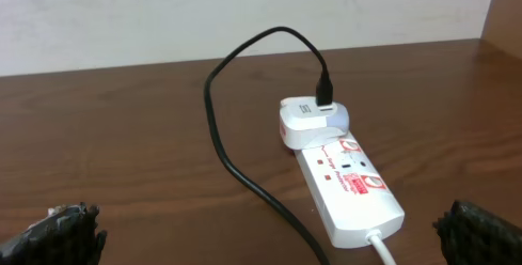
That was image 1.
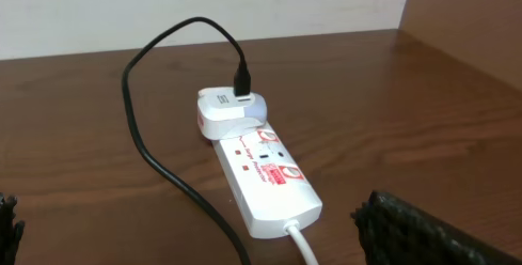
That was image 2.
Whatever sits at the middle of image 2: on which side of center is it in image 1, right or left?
right
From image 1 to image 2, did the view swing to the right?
yes
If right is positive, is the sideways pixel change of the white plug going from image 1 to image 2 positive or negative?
negative
